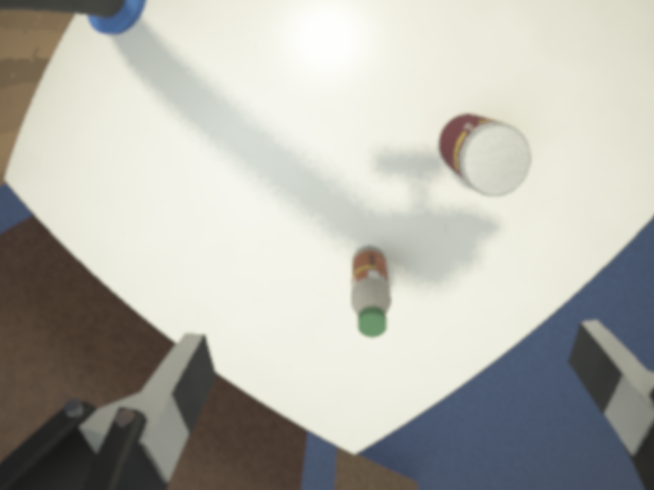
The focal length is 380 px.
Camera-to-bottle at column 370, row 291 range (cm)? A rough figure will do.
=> 39 centimetres
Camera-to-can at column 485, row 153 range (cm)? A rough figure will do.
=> 32 centimetres
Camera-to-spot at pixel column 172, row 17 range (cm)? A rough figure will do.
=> 39 centimetres
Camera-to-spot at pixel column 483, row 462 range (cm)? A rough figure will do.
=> 171 centimetres
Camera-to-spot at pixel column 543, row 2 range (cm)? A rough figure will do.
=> 34 centimetres
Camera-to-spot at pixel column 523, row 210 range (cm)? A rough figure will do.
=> 45 centimetres
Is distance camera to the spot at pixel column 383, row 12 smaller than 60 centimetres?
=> yes
